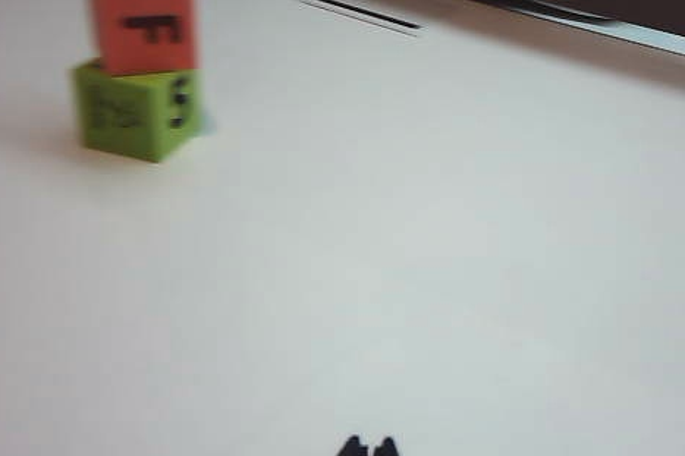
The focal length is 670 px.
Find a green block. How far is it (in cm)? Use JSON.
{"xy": [132, 115], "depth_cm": 39.0}
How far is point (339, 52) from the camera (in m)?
0.594
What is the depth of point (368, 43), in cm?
62.2
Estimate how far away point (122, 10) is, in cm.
36.7
